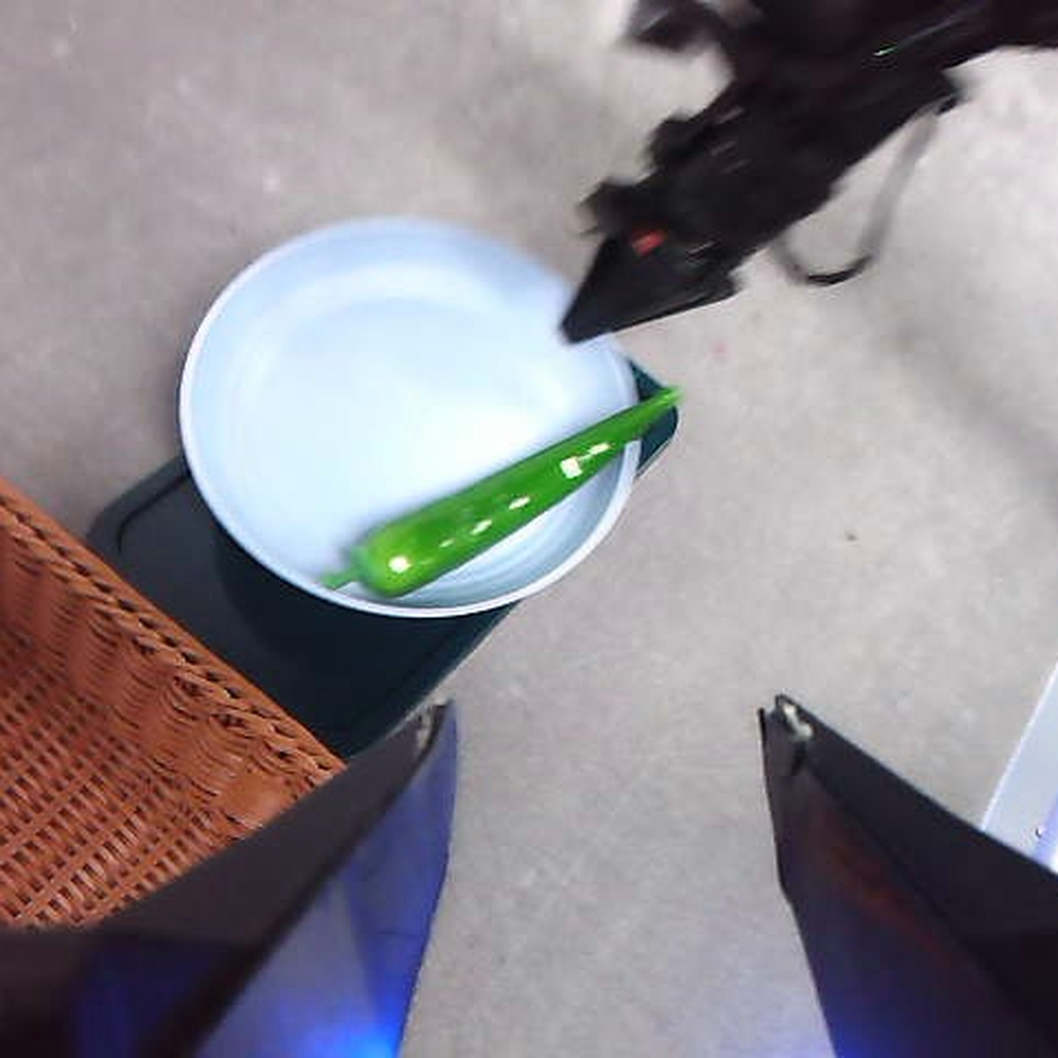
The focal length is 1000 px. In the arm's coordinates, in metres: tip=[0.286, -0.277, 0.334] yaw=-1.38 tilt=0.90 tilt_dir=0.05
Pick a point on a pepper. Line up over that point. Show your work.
Pepper: at (499, 503)
Where the gripper would land: (482, 994)
Error right in the image ~ -0.007 m
Error up in the image ~ 0.204 m
Image right, in the arm's axes = (cos(yaw), sin(yaw)) = (cos(-1.38), sin(-1.38)) = (0.190, -0.982)
Image up, in the arm's axes = (-sin(yaw), cos(yaw)) = (0.982, 0.190)
Move = error right * image right + error up * image up = -0.007 * (0.190, -0.982) + 0.204 * (0.982, 0.190) = (0.199, 0.046) m
Goal = tip + move = (0.286, -0.277) + (0.199, 0.046) = (0.485, -0.231) m
Distance to move = sqrt(0.199**2 + 0.046**2) = 0.204 m
Lined up already (within 0.02 m)? 0.204 >= 0.02, so no
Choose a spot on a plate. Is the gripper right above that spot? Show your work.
Plate: at (358, 355)
Where the gripper would land: (482, 994)
Error right in the image ~ -0.084 m
Error up in the image ~ 0.295 m
Image right, in the arm's axes = (cos(yaw), sin(yaw)) = (cos(-1.38), sin(-1.38)) = (0.190, -0.982)
Image up, in the arm's axes = (-sin(yaw), cos(yaw)) = (0.982, 0.190)
Move = error right * image right + error up * image up = -0.084 * (0.190, -0.982) + 0.295 * (0.982, 0.190) = (0.274, 0.139) m
Goal = tip + move = (0.286, -0.277) + (0.274, 0.139) = (0.560, -0.138) m
Distance to move = sqrt(0.274**2 + 0.139**2) = 0.307 m
Lined up (within 0.02 m)? 0.307 >= 0.02, so no
